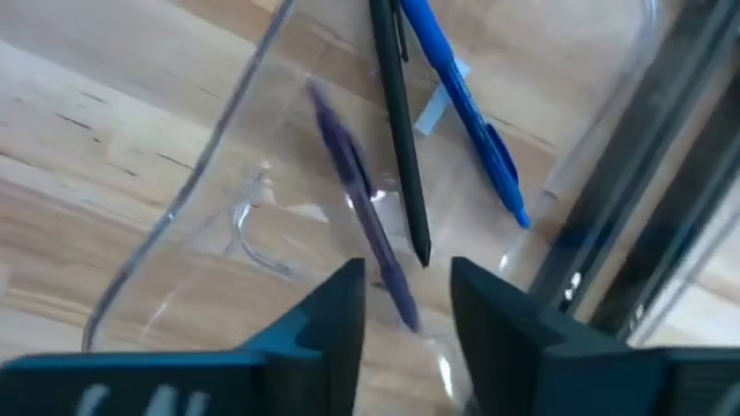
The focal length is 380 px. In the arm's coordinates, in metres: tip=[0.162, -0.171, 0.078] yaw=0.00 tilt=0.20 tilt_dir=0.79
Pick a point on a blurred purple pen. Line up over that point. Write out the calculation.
Blurred purple pen: pixel (360, 208)
Going straight down, the gripper lands at: (371, 205)
Error right in the picture ~ -0.006 m
Error up in the picture ~ -0.001 m
Picture right, in the arm's axes = (cos(yaw), sin(yaw)) = (cos(0.00), sin(0.00)) = (1.000, 0.000)
Picture up, in the arm's axes = (-sin(yaw), cos(yaw)) = (0.000, 1.000)
Move = error right * picture right + error up * picture up = -0.006 * (1.000, 0.000) + (-0.001) * (0.000, 1.000) = (-0.006, -0.001) m
Target = tip + move = (0.162, -0.171) + (-0.006, -0.001) = (0.156, -0.172) m
Distance to move = sqrt((-0.006)**2 + (-0.001)**2) = 0.006 m
Lined up already (within 0.02 m)? 0.006 < 0.02, so yes
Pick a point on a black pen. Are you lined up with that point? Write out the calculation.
Black pen: pixel (398, 138)
Going straight down, the gripper lands at: (371, 205)
Error right in the picture ~ 0.013 m
Error up in the picture ~ 0.036 m
Picture right, in the arm's axes = (cos(yaw), sin(yaw)) = (cos(0.00), sin(0.00)) = (1.000, 0.000)
Picture up, in the arm's axes = (-sin(yaw), cos(yaw)) = (0.000, 1.000)
Move = error right * picture right + error up * picture up = 0.013 * (1.000, 0.000) + 0.036 * (0.000, 1.000) = (0.013, 0.036) m
Target = tip + move = (0.162, -0.171) + (0.013, 0.036) = (0.175, -0.135) m
Distance to move = sqrt(0.013**2 + 0.036**2) = 0.038 m
Lined up (within 0.02 m)? 0.038 >= 0.02, so no
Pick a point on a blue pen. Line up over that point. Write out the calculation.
Blue pen: pixel (470, 116)
Going straight down, the gripper lands at: (371, 205)
Error right in the picture ~ 0.049 m
Error up in the picture ~ 0.047 m
Picture right, in the arm's axes = (cos(yaw), sin(yaw)) = (cos(0.00), sin(0.00)) = (1.000, 0.000)
Picture up, in the arm's axes = (-sin(yaw), cos(yaw)) = (0.000, 1.000)
Move = error right * picture right + error up * picture up = 0.049 * (1.000, 0.000) + 0.047 * (0.000, 1.000) = (0.049, 0.047) m
Target = tip + move = (0.162, -0.171) + (0.049, 0.047) = (0.211, -0.124) m
Distance to move = sqrt(0.049**2 + 0.047**2) = 0.068 m
Lined up already (within 0.02 m)? 0.068 >= 0.02, so no
